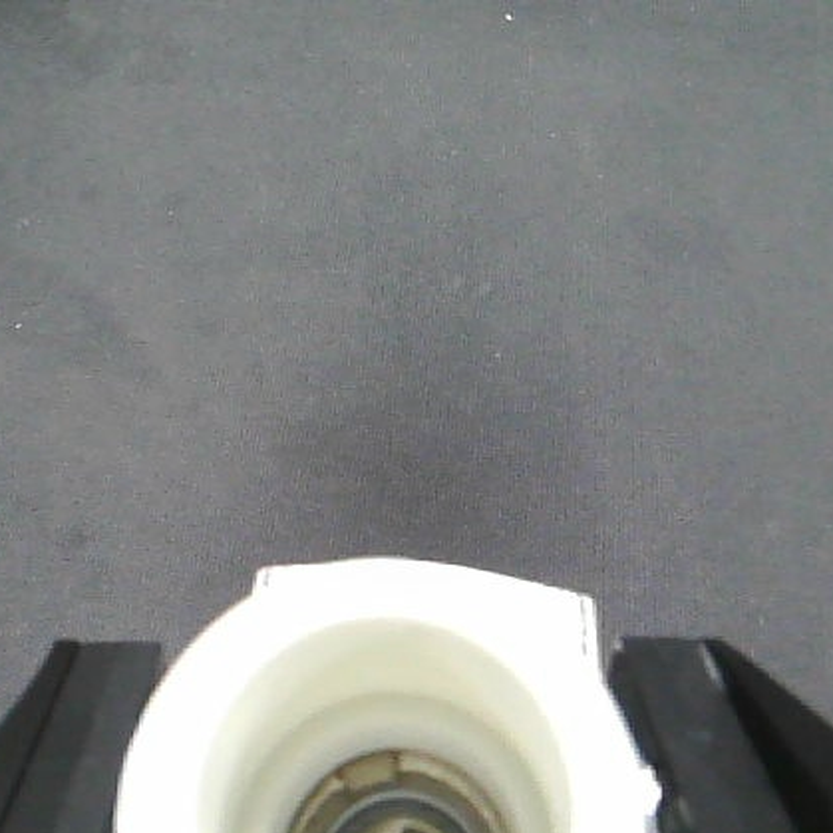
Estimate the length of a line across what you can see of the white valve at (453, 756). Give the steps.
Real size ≈ 4.6 cm
Edge pixels: (128, 756), (637, 756)
Size in the image = 637 - 128 = 509 px
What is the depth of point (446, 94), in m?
0.645
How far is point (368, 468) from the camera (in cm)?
51.1
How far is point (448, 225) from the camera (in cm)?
59.2
